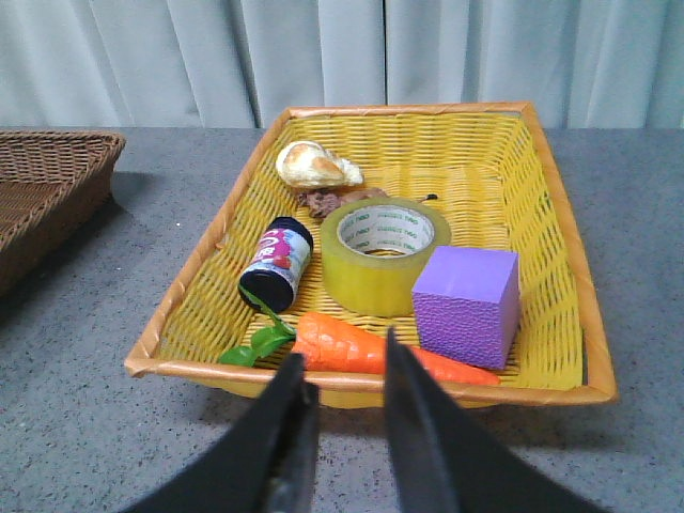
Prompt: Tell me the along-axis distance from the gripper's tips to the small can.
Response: Around 11.1 inches forward.

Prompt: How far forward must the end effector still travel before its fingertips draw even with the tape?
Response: 14.4 inches along the approach axis.

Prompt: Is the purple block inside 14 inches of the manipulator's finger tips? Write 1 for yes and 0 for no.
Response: 1

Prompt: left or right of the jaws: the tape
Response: My answer: right.

